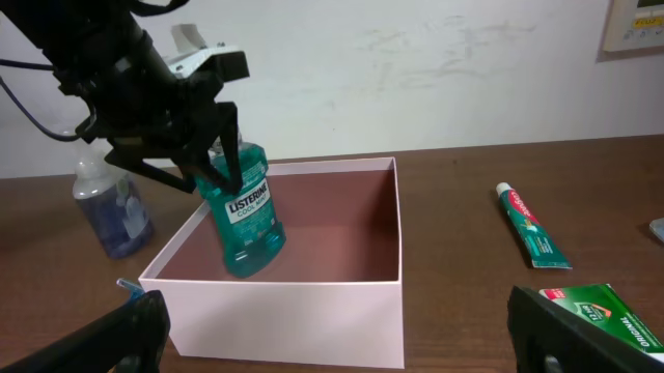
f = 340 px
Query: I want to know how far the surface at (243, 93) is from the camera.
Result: 605 millimetres.
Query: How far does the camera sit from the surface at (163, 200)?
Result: 568 millimetres.
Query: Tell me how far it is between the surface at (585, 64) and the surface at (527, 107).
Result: 96 millimetres.
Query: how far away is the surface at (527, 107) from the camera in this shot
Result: 554 millimetres.
